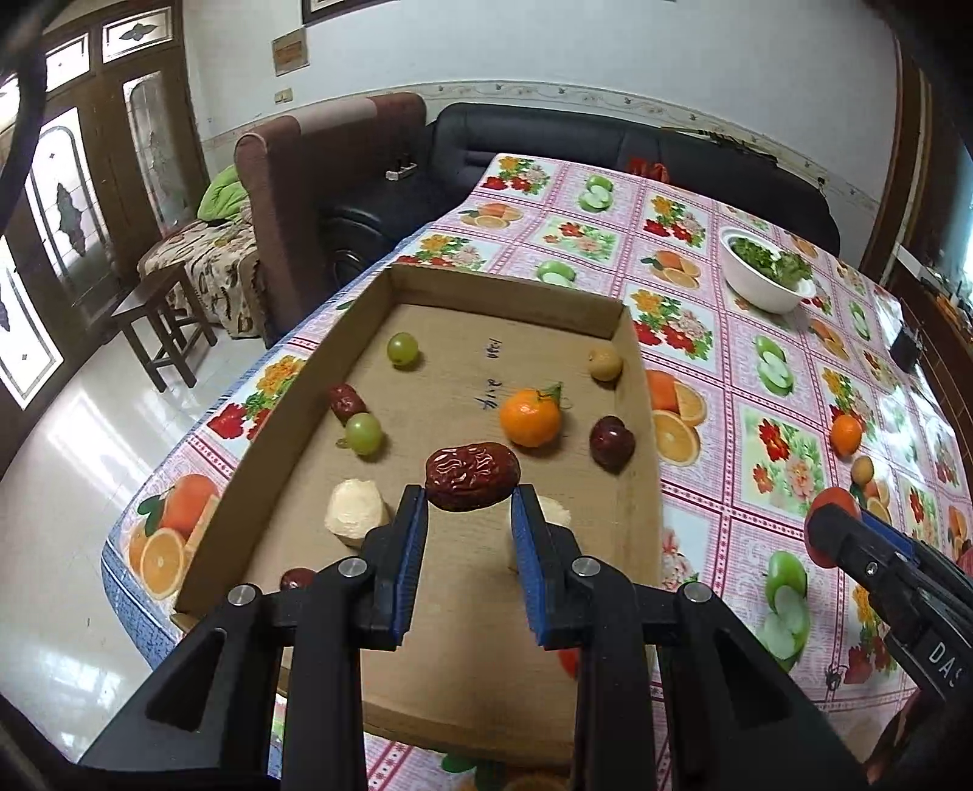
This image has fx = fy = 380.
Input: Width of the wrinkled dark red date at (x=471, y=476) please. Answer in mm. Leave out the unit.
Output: 21
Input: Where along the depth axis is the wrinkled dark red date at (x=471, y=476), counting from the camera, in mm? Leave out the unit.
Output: 118
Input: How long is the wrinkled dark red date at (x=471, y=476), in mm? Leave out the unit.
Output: 31
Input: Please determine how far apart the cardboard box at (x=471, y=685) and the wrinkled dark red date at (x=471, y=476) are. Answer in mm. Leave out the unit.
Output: 105
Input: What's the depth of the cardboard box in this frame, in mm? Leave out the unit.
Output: 133
